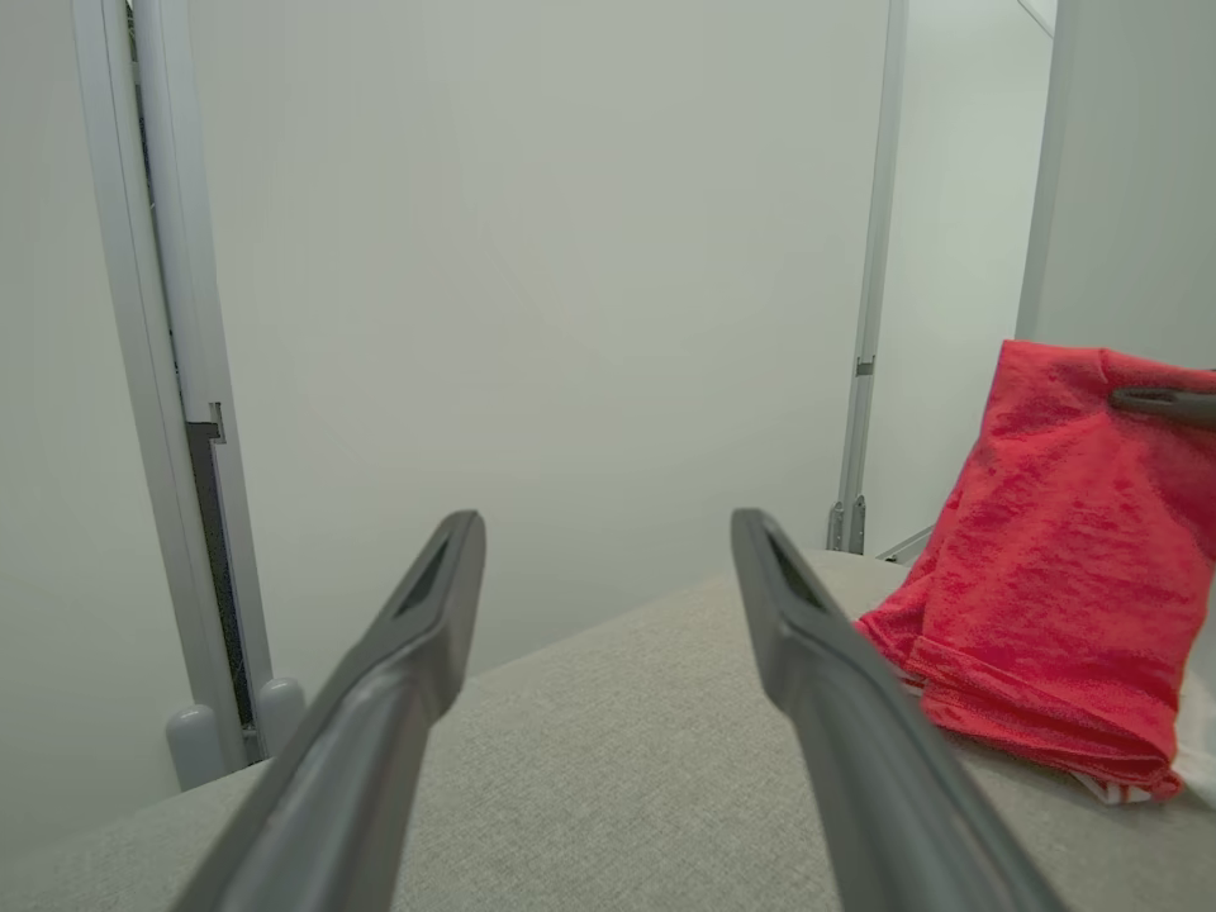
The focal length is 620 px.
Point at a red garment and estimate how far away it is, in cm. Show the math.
Location: (1041, 616)
Opposite edges: (1005, 749), (1123, 354)
Apparent size = sqrt((1123 - 1005)**2 + (749 - 354)**2) = 412 px
True size ~ 19.9 cm
Depth = focal length * true size / apparent size = 620 * 19.9 / 412 = 29.9 cm
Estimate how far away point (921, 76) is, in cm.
102.8
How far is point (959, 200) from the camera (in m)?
1.20
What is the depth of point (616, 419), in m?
0.79
